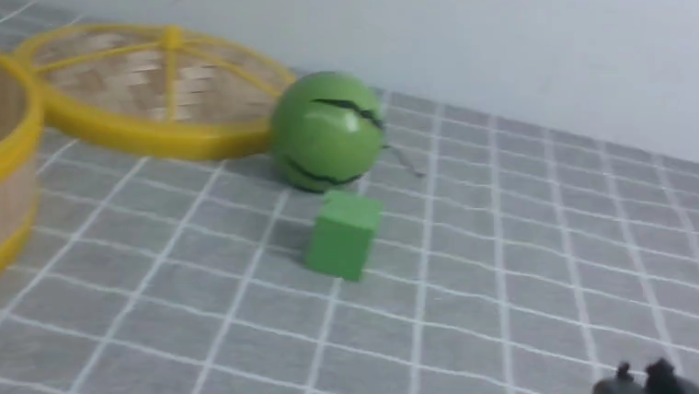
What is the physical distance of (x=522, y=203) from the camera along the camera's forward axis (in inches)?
24.98

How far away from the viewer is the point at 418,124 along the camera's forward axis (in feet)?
2.43

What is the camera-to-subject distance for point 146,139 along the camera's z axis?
0.56 metres

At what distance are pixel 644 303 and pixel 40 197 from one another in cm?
37.7

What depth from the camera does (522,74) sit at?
2.526ft

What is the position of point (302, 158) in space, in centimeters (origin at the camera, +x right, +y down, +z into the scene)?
(-3.0, -2.5, 53.6)

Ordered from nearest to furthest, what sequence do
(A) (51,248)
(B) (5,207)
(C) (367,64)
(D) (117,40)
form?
(B) (5,207), (A) (51,248), (D) (117,40), (C) (367,64)

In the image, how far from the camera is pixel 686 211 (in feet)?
2.28

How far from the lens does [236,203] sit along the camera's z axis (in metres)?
0.53

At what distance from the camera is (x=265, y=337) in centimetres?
41.5

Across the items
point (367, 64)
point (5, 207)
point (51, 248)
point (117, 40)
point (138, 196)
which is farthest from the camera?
point (367, 64)

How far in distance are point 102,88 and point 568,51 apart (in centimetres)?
40.7

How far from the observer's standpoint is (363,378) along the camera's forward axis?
403 mm

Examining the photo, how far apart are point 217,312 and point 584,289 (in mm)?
244

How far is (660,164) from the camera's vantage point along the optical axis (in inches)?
30.92

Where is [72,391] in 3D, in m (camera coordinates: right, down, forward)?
(-0.119, 0.084, 0.352)

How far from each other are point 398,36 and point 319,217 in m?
0.34

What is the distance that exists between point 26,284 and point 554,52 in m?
0.52

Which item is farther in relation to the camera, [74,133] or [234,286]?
[74,133]

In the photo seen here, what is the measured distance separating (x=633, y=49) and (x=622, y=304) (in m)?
0.30

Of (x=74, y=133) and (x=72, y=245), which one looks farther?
(x=74, y=133)

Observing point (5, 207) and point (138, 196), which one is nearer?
point (5, 207)

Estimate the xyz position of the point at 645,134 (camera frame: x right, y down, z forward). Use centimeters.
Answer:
(27.1, -5.6, 78.5)
